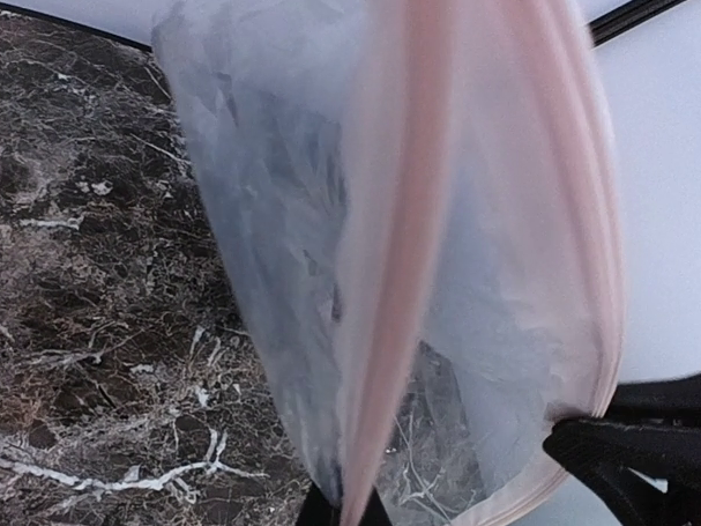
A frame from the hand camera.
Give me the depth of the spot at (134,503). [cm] Looks like 18.0 centimeters.
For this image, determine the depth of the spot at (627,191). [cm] The camera is 47.3 centimeters from the spot at (627,191).
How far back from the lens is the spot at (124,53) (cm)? Depth: 29.4 centimeters.
